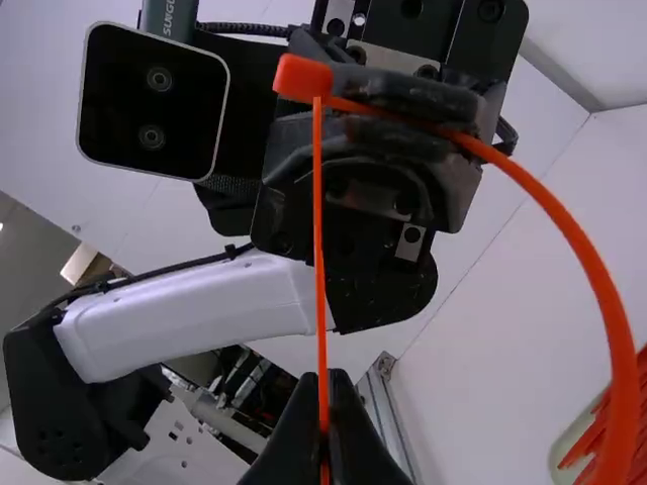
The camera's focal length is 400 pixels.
Question: In this picture, how far from the camera is the spot at pixel column 86, row 462? Tell me briefly.
Answer: Roughly 10.9 inches.

Question: In this picture, how far from the camera is the spot at pixel column 307, row 223? Tell me briefly.
Answer: Roughly 5.4 inches.

Question: In this picture, how far from the camera is the spot at pixel column 238, row 260? Tell me briefly.
Answer: Roughly 10.1 inches.

Question: In this picture, how far from the camera is the spot at pixel column 519, row 18? Tell me briefly.
Answer: Roughly 4.6 inches.

